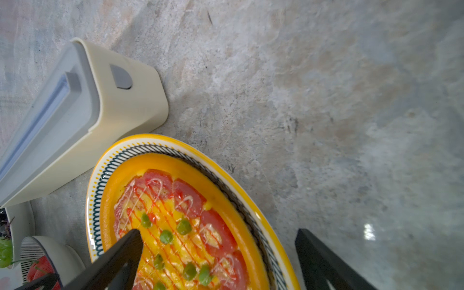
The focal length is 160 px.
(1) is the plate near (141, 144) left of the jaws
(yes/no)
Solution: Yes
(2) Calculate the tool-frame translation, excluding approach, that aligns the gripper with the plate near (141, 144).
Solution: Left 6.0 cm and up 3.5 cm
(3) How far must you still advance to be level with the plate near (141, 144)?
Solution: 4.4 cm
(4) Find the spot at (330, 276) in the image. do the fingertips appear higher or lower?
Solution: Higher
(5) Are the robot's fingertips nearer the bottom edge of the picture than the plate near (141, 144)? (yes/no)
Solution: Yes
